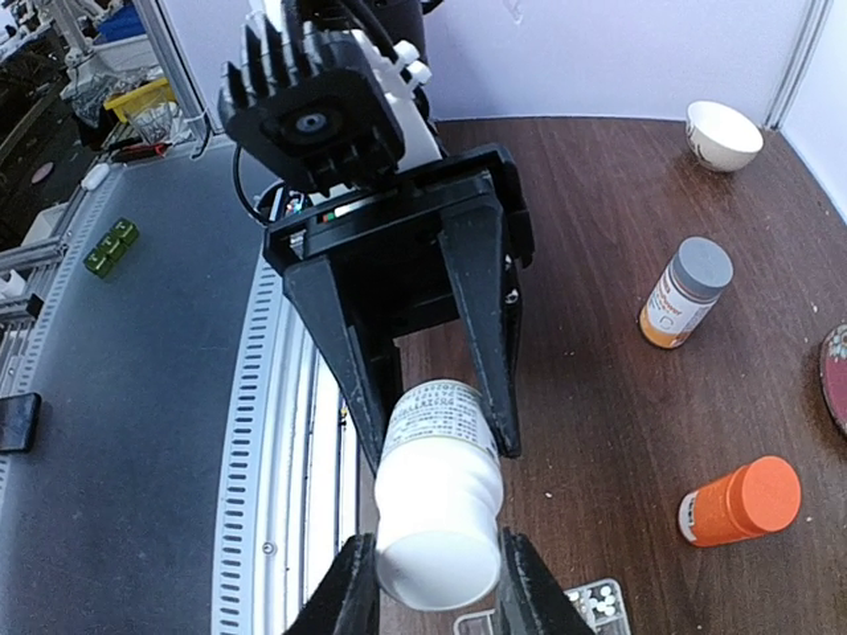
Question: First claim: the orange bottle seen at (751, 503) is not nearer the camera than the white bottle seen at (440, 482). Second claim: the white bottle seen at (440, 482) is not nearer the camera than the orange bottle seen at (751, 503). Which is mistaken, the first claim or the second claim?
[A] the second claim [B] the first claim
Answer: A

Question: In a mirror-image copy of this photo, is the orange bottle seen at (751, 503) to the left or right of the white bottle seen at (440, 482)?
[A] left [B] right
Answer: A

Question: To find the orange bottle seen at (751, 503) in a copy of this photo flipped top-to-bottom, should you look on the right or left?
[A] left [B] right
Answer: B

